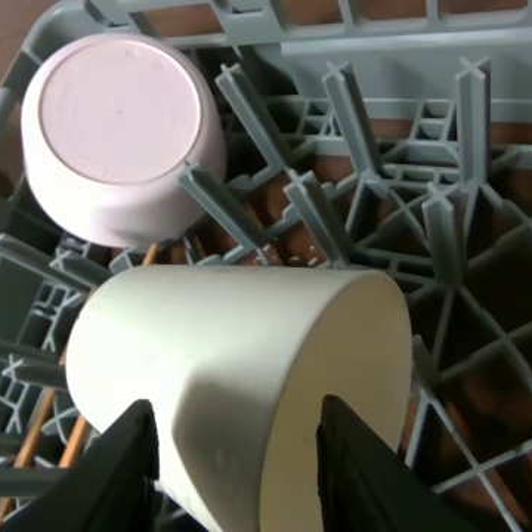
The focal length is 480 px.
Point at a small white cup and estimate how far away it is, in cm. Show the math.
Position in the image: (118, 105)
Opposite edges: (124, 34), (124, 246)
Span in the image = 246 - 34 = 212 px
Physical span ≈ 11.1 cm
Distance = focal length * physical span / span in the image = 480 * 11.1 / 212 = 25.1 cm
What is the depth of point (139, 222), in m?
0.253
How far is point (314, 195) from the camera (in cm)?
19.1
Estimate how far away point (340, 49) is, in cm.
24.6
